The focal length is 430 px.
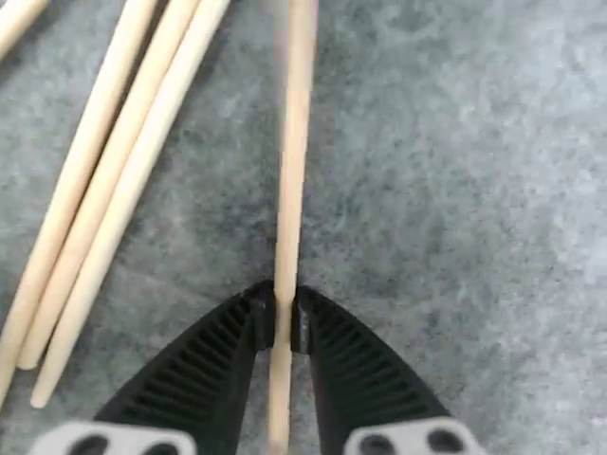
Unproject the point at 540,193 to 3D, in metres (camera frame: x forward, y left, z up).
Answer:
(0.133, -0.074, 0.009)

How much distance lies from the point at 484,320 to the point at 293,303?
2.54 inches

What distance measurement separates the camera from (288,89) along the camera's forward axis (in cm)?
11.2

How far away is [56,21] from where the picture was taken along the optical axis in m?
0.103

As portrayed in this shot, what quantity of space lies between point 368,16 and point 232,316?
0.284 ft

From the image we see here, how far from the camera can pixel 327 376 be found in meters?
0.096

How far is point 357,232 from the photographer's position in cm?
12.7

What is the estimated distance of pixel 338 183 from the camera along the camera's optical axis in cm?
12.3

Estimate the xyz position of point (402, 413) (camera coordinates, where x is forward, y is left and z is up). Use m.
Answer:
(0.084, -0.020, -0.037)

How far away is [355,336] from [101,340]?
72mm

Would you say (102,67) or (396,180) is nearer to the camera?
(102,67)

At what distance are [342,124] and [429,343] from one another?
0.242 feet

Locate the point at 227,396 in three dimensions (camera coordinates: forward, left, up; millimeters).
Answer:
(90, 15, -36)

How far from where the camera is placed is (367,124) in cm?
12.1

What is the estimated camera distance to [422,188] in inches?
4.99

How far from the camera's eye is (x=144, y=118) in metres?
0.106

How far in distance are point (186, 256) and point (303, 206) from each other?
3.6 centimetres

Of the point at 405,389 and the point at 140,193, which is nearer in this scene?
the point at 405,389

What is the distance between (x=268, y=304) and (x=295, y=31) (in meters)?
0.070

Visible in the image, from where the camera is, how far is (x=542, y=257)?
0.137m

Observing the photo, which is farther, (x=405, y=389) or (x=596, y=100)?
(x=596, y=100)
